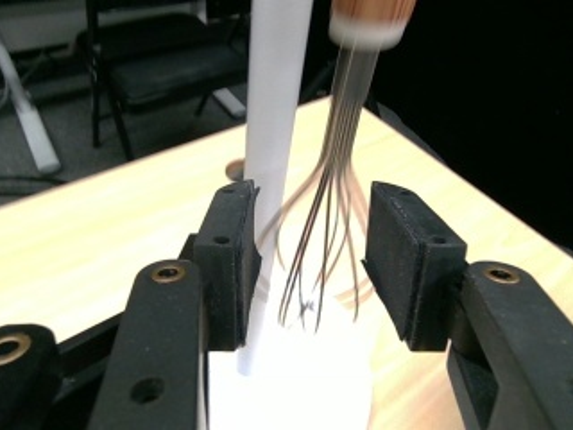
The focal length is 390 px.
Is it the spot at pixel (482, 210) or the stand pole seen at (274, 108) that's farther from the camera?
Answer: The spot at pixel (482, 210)
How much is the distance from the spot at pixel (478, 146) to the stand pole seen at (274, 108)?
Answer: 49.2 inches
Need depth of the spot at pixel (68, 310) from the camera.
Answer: 13.7 inches
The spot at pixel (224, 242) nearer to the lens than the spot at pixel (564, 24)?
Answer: Yes
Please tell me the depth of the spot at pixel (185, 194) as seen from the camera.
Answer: 18.2 inches
